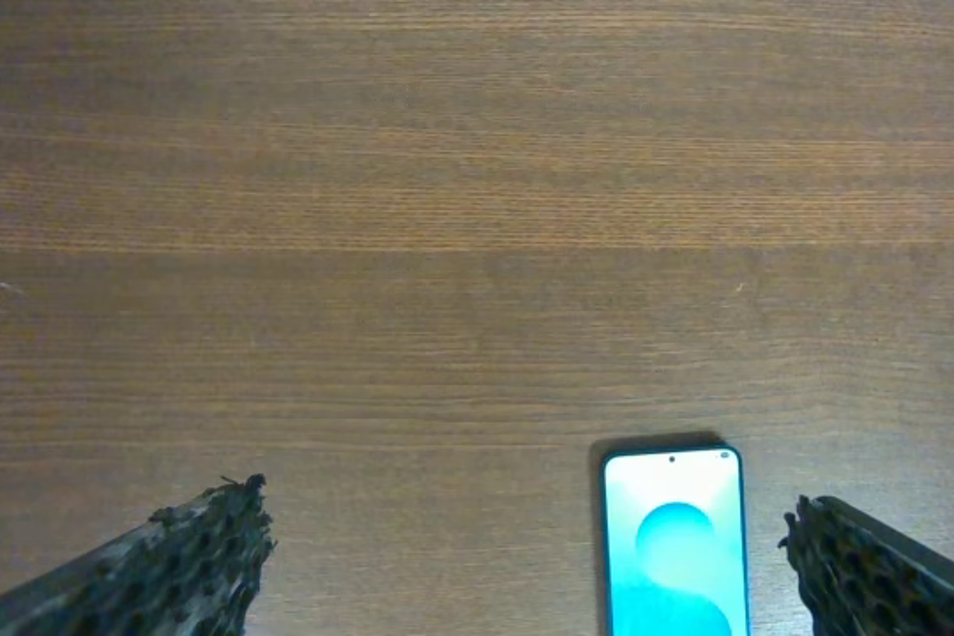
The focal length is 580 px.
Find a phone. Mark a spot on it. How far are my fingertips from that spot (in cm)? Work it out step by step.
Where the fingertips would meet: at (533, 522), depth ≈ 9.5 cm
Phone: at (670, 488), depth ≈ 30.0 cm
Forward = object depth - fingertip depth = 30.0 - 9.5 = 20.5 cm
Right of the fingertips ≈ 6.9 cm
Down from the fingertips ≈ 5.5 cm
Straight-line distance = sqrt(forward^2 + right^2 + down^2) = sqrt(20.5^2 + 6.9^2 + 5.5^2) = 22.3 cm
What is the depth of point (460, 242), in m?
0.304
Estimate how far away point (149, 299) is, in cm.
29.0
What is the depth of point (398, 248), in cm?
30.1
